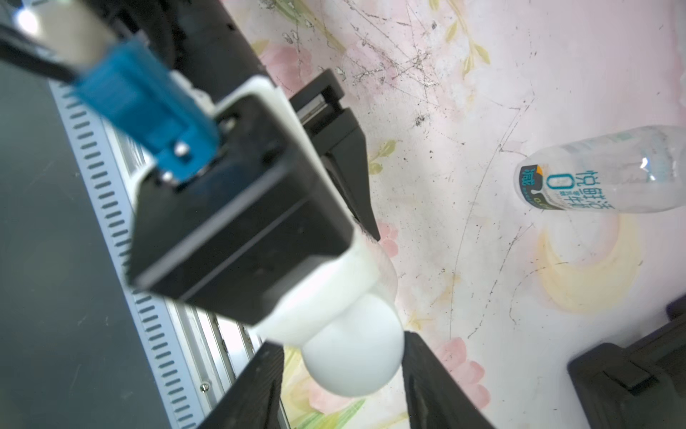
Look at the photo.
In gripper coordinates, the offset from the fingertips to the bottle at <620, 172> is 23.6 centimetres to the right, 2.4 centimetres up and 13.4 centimetres forward.
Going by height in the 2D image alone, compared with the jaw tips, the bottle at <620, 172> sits higher.
